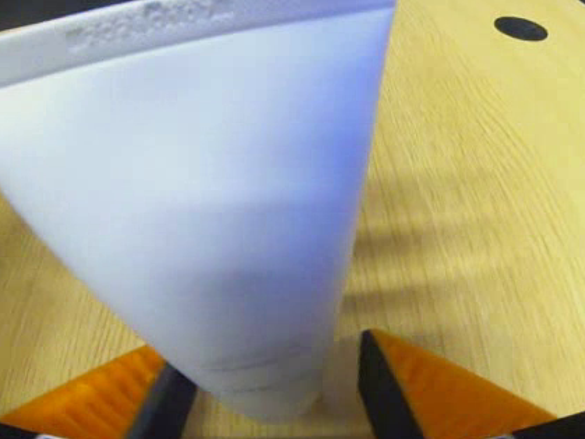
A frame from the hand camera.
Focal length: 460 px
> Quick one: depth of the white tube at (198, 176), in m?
0.058 m.
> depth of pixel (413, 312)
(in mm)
188 mm.
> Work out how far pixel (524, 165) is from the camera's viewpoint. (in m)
0.236 m.
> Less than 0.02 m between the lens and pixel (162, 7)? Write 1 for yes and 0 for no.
0
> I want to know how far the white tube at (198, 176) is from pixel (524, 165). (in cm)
23.4 cm.
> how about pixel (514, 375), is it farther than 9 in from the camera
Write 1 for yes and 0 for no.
0
